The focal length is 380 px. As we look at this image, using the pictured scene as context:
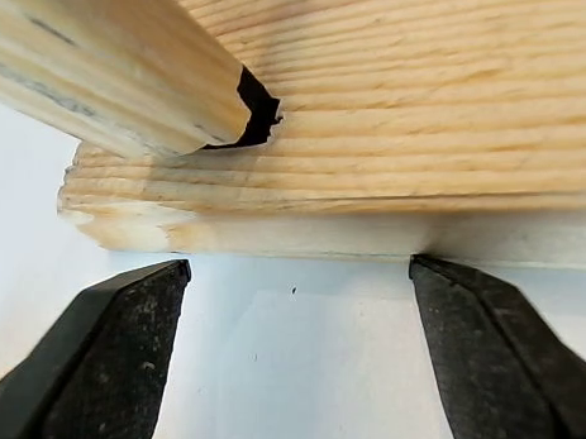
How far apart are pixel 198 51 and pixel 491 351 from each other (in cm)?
8.2

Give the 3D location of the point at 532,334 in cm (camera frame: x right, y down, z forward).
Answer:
(3.7, 1.8, 6.0)

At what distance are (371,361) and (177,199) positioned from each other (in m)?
0.066

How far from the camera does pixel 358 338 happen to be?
0.102m

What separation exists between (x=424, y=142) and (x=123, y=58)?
0.195 feet

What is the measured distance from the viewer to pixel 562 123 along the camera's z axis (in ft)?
0.243

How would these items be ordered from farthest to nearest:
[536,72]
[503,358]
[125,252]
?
1. [125,252]
2. [536,72]
3. [503,358]

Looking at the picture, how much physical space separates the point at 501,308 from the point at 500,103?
41 mm

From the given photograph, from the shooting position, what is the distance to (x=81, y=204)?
119 millimetres

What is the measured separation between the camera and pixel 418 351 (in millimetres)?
96

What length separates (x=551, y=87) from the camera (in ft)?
0.257

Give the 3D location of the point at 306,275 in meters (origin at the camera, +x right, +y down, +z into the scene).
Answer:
(0.004, 0.017, 0.116)

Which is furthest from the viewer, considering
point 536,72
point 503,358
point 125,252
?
point 125,252

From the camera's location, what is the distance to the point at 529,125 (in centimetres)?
7.6

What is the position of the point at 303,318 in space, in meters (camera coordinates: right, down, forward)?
(0.003, 0.029, 0.110)

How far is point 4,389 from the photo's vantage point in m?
0.051

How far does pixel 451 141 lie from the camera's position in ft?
0.254

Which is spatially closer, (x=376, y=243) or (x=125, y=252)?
(x=376, y=243)

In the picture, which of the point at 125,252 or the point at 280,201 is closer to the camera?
the point at 280,201

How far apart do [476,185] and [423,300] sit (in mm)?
29

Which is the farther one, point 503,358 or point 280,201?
point 280,201

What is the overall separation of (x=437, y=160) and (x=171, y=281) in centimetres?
6.2

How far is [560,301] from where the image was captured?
88mm
